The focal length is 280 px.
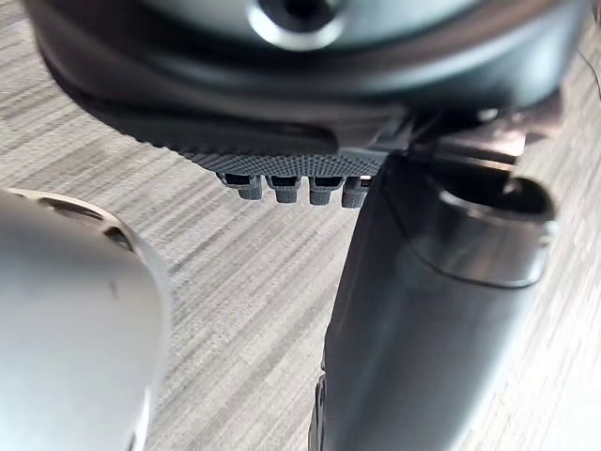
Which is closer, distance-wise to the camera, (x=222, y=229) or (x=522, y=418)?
(x=222, y=229)

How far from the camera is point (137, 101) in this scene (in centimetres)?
4.9

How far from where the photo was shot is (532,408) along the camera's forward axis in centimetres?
104.1

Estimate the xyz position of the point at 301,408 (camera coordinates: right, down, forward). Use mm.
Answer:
(-24, 391, 654)

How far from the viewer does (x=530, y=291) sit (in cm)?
4.2

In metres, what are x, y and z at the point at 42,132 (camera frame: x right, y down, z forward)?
(-0.475, -0.190, 0.486)

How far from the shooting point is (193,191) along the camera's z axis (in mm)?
585

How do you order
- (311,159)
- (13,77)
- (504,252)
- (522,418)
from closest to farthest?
1. (504,252)
2. (311,159)
3. (13,77)
4. (522,418)

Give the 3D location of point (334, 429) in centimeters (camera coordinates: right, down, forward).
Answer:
(0.6, 4.9, 7.3)

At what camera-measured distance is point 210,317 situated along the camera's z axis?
0.581 meters

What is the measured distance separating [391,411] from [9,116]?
0.721 m

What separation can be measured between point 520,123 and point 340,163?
0.131 feet

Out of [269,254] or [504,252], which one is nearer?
[504,252]

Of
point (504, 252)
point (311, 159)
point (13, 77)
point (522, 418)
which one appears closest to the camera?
point (504, 252)

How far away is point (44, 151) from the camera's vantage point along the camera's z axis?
48.4 cm

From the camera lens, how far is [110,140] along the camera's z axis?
52.7cm

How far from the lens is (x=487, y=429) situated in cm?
91.7

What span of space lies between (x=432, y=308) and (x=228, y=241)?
601 mm

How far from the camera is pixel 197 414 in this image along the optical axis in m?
0.556

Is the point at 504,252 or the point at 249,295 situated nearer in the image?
the point at 504,252

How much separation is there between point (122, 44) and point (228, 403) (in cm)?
67.2

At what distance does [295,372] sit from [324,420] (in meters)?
0.635
